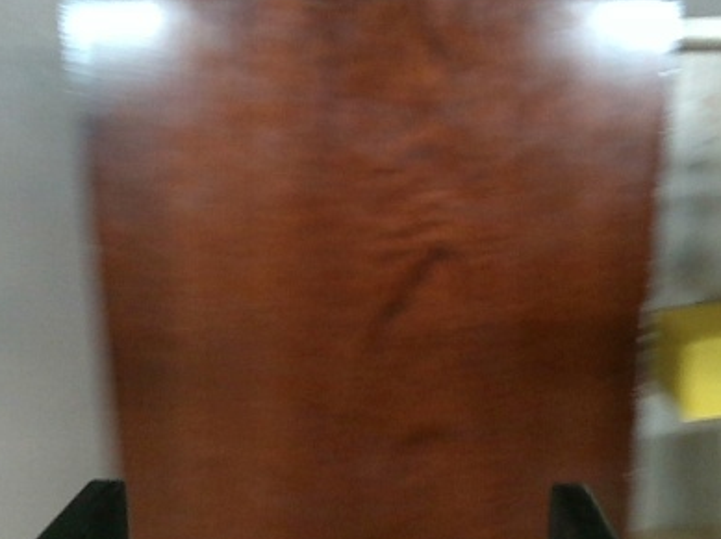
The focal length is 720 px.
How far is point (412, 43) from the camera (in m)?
0.306
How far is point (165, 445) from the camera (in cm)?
34.2
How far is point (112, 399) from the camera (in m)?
0.337
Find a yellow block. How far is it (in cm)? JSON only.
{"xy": [716, 347], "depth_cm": 37.5}
